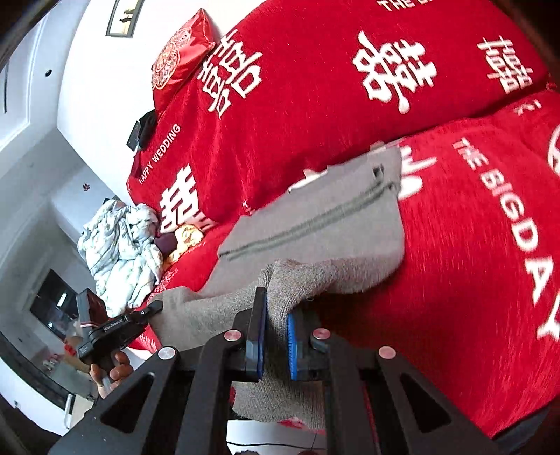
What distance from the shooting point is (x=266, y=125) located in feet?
1.66

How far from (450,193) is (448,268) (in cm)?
10.7

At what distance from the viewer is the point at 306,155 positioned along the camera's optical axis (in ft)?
1.62

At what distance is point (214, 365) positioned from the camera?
0.202 feet

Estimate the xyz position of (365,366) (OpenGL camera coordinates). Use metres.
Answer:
(0.033, -0.046, -0.063)

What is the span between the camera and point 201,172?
717 millimetres

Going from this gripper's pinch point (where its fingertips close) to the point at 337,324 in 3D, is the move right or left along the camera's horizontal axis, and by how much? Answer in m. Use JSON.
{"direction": "right", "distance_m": 0.058}

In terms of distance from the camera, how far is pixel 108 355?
0.22 metres

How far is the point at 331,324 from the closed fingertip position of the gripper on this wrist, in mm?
92

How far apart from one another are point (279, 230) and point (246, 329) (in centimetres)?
29.1

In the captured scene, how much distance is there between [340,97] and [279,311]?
0.47 meters

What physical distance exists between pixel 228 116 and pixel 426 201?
552 mm

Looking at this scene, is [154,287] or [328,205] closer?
[328,205]

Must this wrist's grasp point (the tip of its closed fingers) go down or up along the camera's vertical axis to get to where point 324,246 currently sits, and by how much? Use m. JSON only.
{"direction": "up", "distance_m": 0.026}

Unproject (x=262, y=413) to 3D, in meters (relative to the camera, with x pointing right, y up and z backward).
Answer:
(-0.008, -0.112, -0.104)

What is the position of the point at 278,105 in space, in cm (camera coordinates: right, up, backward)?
(0.9, 33.3, -46.6)

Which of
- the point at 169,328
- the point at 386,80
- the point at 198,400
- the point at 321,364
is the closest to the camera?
the point at 198,400

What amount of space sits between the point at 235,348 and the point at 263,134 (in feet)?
1.79

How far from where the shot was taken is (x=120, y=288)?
2.634ft

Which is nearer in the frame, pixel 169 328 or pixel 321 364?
pixel 321 364

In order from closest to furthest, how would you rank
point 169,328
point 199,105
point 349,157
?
point 169,328 < point 349,157 < point 199,105

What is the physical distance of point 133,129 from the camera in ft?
3.37

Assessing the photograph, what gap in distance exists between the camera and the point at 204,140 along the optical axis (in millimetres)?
657

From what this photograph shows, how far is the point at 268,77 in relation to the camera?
1.442ft

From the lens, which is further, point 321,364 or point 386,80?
point 386,80

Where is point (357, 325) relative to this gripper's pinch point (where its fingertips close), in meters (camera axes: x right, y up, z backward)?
(0.075, -0.043, -0.046)

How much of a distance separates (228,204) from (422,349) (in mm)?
699
